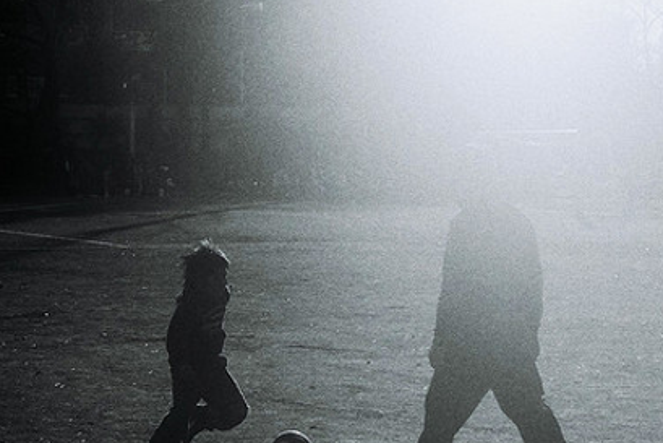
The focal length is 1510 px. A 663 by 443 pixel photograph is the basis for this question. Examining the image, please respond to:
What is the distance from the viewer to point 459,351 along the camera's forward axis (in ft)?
23.9

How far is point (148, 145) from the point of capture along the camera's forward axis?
171 feet

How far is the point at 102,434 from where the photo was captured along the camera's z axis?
30.6 feet

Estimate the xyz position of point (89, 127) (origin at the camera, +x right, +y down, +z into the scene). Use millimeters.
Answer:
(-8796, -3426, 54985)

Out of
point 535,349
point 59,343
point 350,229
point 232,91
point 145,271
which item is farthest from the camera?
point 232,91

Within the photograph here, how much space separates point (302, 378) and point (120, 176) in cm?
3204

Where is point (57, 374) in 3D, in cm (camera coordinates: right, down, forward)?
(-214, 119, 1173)

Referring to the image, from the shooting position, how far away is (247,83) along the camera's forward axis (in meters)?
54.8

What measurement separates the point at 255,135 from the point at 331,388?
129ft

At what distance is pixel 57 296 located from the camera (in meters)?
17.3

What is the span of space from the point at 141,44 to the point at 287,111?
1040 centimetres

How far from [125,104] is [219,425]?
2095 inches

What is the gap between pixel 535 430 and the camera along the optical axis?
7303 mm

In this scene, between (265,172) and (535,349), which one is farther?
(265,172)

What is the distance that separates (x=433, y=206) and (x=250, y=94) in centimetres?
1763

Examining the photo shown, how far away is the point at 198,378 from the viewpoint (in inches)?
315

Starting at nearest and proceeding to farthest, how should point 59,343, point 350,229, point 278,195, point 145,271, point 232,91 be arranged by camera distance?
1. point 59,343
2. point 145,271
3. point 350,229
4. point 278,195
5. point 232,91

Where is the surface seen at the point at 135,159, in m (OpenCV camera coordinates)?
(-6.05, -1.90, 46.58)

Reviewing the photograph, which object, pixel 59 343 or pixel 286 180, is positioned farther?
pixel 286 180

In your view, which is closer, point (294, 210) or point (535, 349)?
point (535, 349)

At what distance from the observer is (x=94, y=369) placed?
12.0 m

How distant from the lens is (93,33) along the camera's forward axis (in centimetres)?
6039

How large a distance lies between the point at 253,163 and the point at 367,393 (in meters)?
38.5
